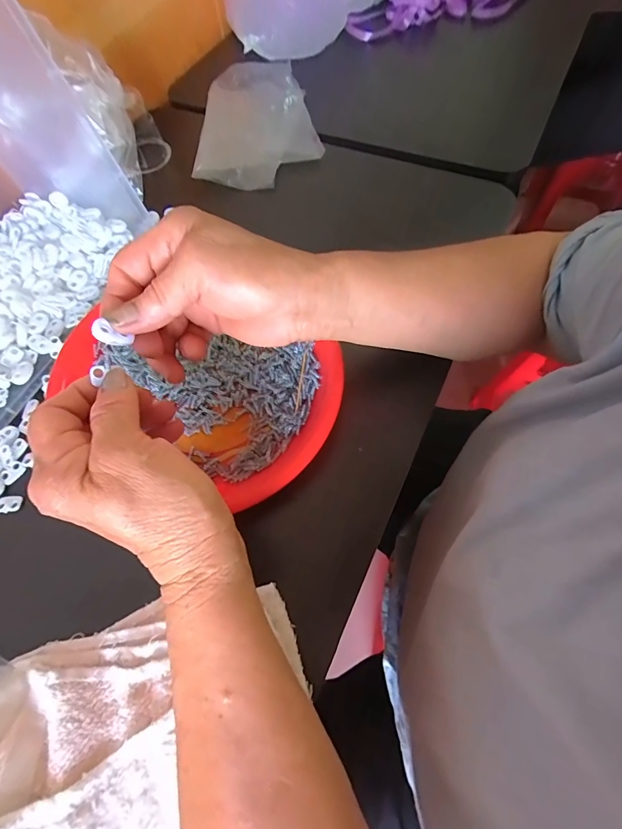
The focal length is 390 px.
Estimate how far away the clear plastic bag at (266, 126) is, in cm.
48.4
